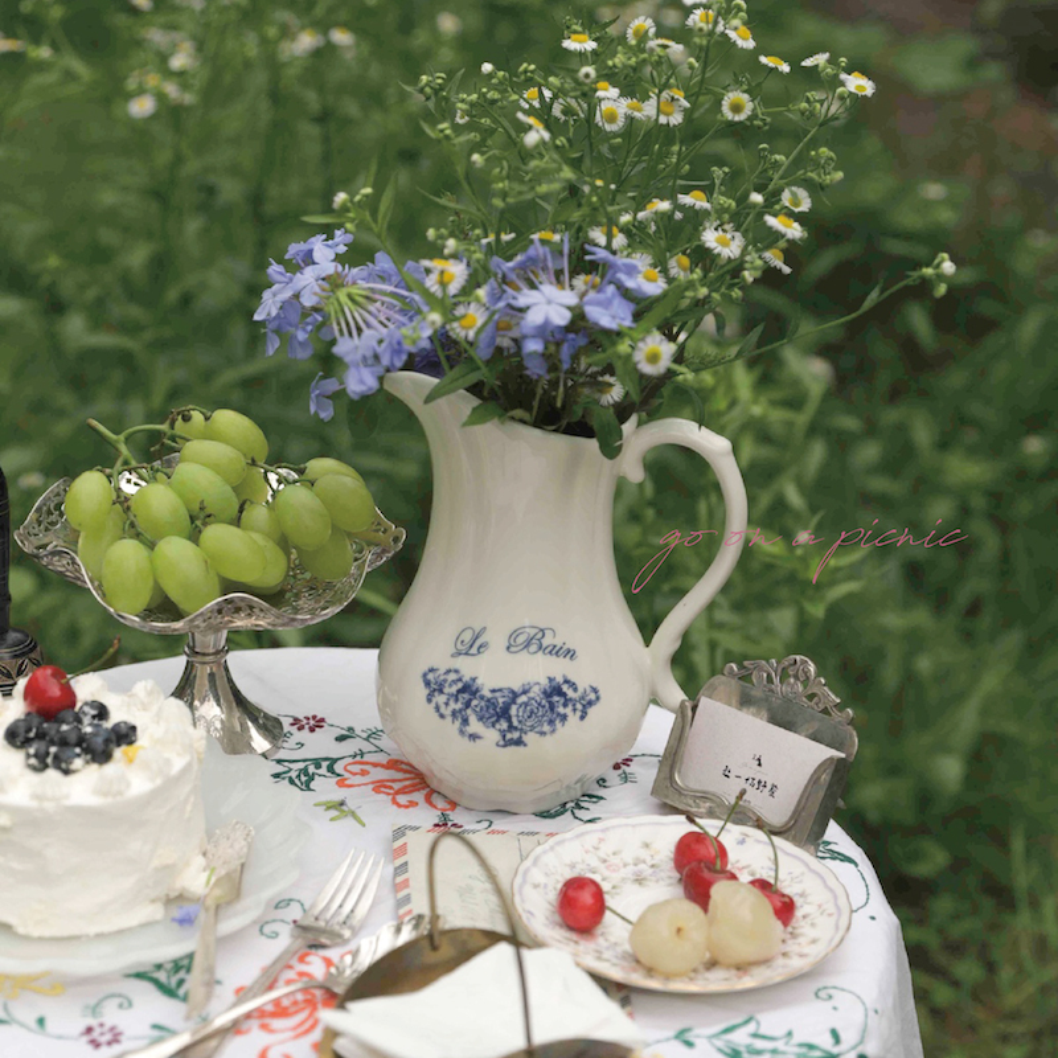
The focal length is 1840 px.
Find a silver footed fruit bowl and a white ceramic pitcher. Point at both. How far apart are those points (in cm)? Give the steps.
Silver footed fruit bowl: pixel (216, 615), depth ≈ 96.4 cm
White ceramic pitcher: pixel (532, 610), depth ≈ 95.5 cm
Gap in the image plane ≈ 16.5 cm
Depth gap = 96.4 − 95.5 = 0.9 cm
Total distance = √(gap in the image plane² + depth gap²) = √(16.5² + 0.9²) = 16.5 cm
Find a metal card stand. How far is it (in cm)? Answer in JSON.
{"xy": [783, 710], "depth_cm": 98.6}
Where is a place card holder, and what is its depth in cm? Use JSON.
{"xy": [762, 750], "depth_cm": 98.3}
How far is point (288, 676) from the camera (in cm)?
115.3
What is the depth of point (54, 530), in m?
1.046
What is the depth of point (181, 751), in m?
0.872
